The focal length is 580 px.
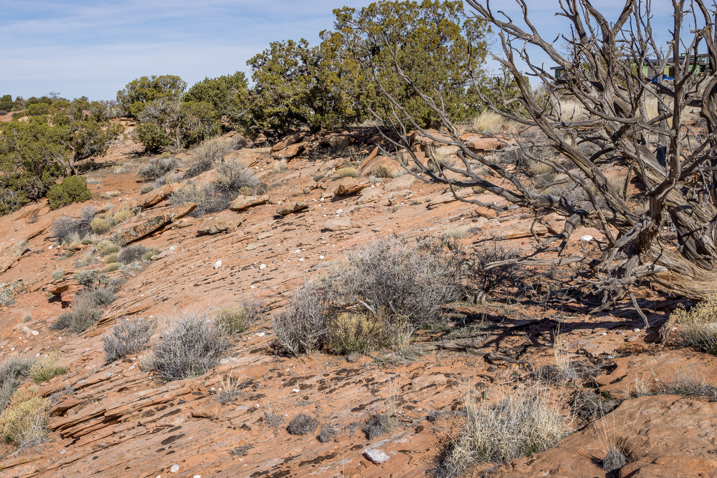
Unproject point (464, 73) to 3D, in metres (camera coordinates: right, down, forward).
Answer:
(3.11, -4.90, 16.82)

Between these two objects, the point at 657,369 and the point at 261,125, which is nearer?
the point at 657,369

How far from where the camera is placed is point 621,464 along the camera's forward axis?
3.35 metres

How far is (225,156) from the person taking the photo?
2033cm

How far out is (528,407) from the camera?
4.10m

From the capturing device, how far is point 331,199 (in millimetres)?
14296

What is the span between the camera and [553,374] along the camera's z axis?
485 cm

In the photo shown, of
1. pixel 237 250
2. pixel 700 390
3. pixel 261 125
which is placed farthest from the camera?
pixel 261 125

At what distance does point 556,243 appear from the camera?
25.5ft

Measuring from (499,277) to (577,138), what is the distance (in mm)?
2273

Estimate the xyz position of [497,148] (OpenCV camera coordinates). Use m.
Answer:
(3.61, -2.39, 15.05)

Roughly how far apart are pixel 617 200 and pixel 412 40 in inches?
545

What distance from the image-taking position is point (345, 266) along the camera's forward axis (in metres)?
8.56

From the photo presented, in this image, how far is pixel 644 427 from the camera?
3622 mm

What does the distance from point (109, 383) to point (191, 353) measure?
1315 mm

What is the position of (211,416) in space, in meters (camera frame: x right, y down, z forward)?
(-1.38, 1.65, 5.53)

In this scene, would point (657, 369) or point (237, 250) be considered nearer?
point (657, 369)

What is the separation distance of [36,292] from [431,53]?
41.1 ft

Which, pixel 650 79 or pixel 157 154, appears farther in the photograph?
pixel 157 154

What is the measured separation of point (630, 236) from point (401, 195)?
28.2 feet

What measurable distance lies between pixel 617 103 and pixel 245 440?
13.6 feet

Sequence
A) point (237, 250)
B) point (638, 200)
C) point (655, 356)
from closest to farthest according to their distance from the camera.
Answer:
point (655, 356)
point (638, 200)
point (237, 250)

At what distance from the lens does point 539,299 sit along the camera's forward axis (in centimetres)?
675
